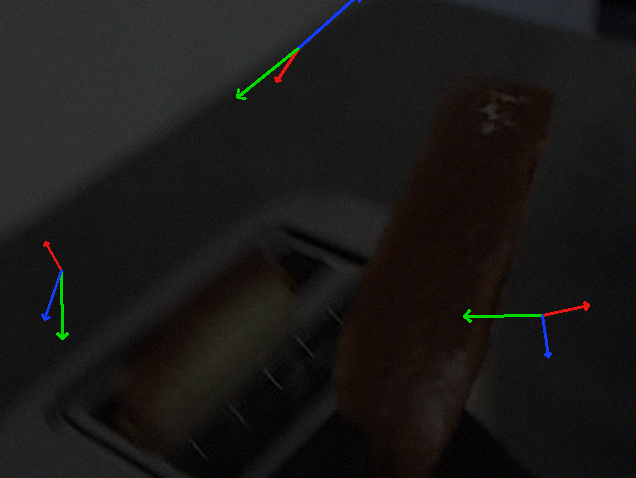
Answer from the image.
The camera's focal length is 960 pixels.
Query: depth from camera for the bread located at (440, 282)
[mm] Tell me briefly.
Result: Around 114mm.
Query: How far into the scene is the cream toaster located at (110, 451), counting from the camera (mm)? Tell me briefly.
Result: It's about 433mm away.
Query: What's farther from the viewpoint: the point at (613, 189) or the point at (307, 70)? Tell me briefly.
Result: The point at (307, 70) lies farther out.
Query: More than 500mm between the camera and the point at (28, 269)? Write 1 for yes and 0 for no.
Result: 1
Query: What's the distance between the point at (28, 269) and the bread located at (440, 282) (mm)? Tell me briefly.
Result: My estimate is 755mm.
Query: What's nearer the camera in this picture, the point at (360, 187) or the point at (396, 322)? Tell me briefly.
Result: the point at (396, 322)
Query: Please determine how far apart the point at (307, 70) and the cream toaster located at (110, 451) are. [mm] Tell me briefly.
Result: Best guess: 672mm.
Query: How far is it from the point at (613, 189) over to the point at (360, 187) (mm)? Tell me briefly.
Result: They're about 224mm apart.
